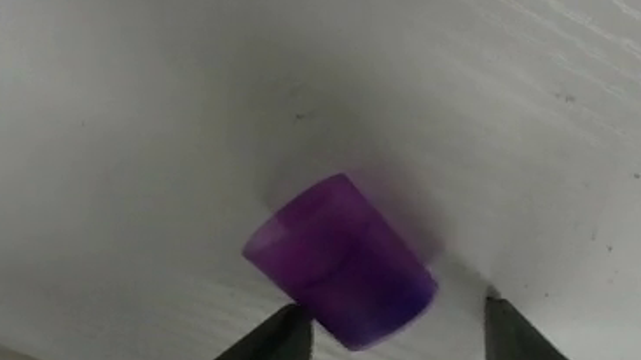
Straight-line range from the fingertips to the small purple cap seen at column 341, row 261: 0.02 metres.
